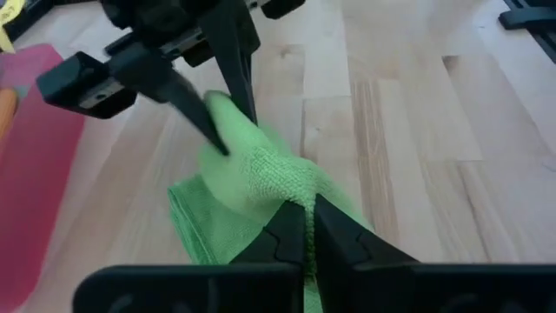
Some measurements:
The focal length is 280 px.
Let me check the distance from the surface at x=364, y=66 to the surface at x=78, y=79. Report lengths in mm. Estimated: 253 millimetres.
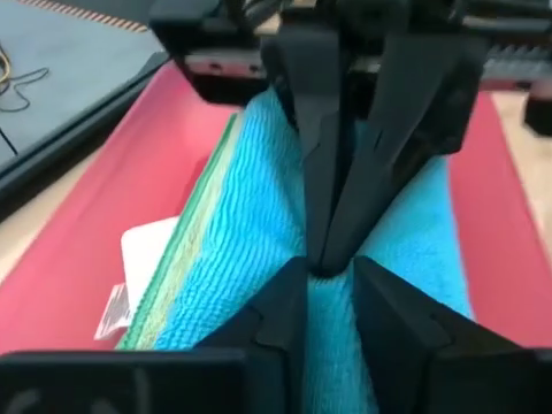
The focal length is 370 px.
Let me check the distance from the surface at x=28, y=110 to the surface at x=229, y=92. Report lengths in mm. Estimated: 2272 millimetres.
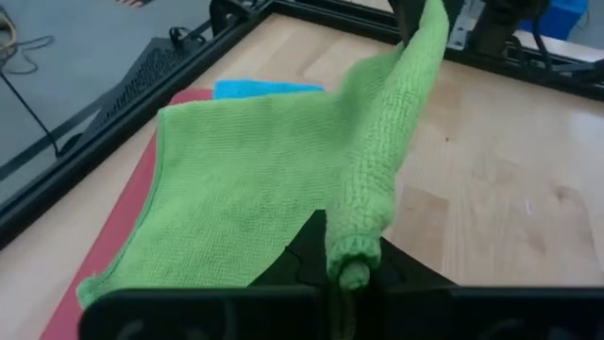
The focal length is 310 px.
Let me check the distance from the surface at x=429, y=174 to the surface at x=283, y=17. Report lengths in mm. Estimated: 381 millimetres.
